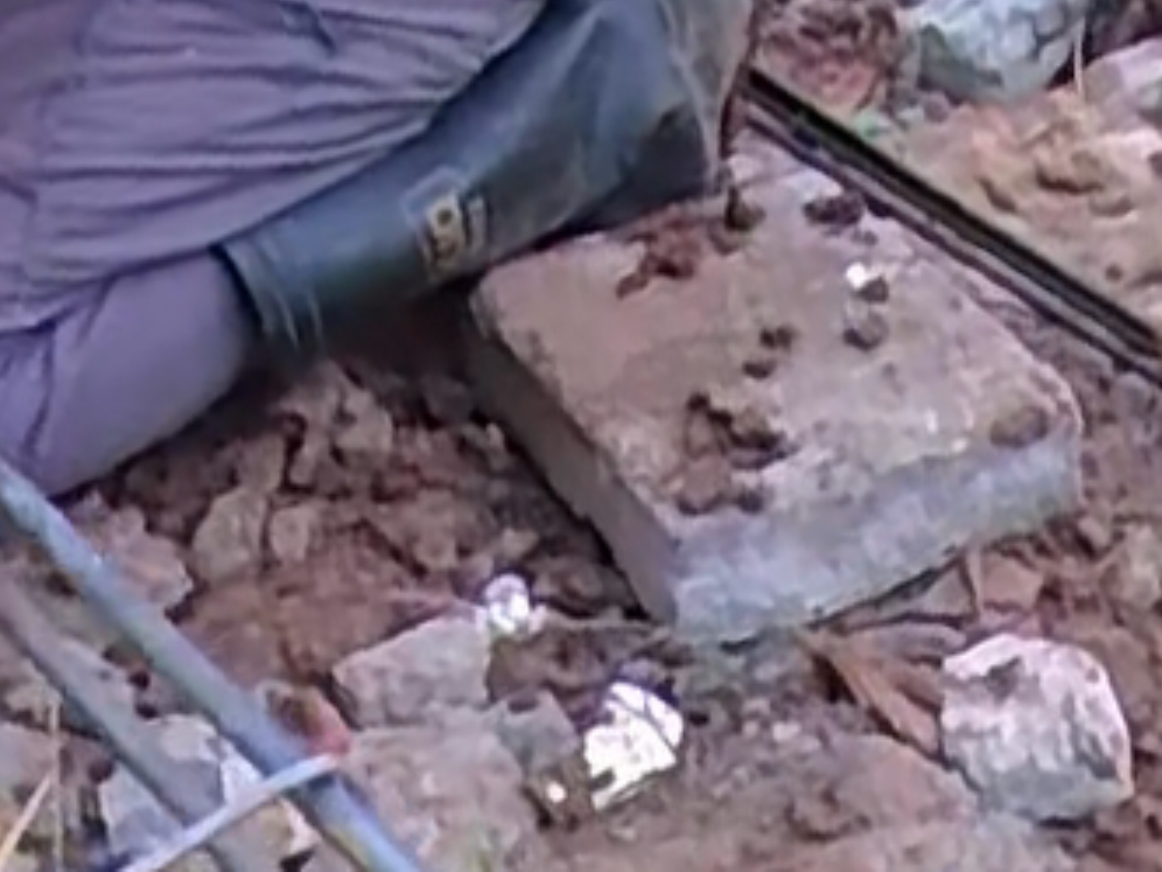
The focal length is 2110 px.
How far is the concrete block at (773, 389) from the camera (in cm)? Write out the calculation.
Edges: (562, 499), (972, 287)
Actual size ~ 21.5 cm
Size in pixels = sqrt((972 - 562)**2 + (499 - 287)**2) = 462 px
Depth = focal length * actual size / size in pixels = 2110 * 21.5 / 462 = 98.2 cm
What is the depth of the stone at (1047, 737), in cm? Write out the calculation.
Edges: (940, 727), (1128, 727)
Actual size ~ 7.5 cm
Size in pixels = 1128 - 940 = 188 px
Depth = focal length * actual size / size in pixels = 2110 * 7.5 / 188 = 84.2 cm
